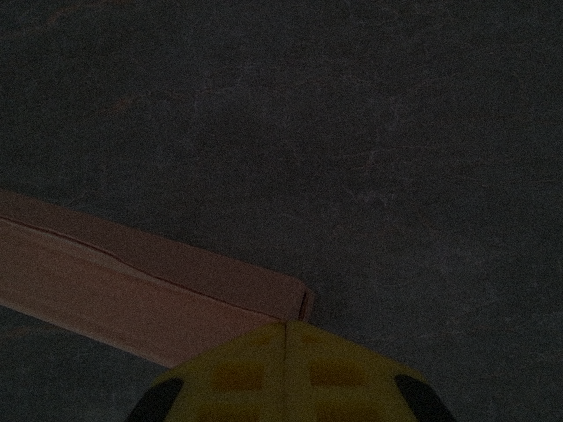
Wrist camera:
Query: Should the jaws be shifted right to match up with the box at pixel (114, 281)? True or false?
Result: False.
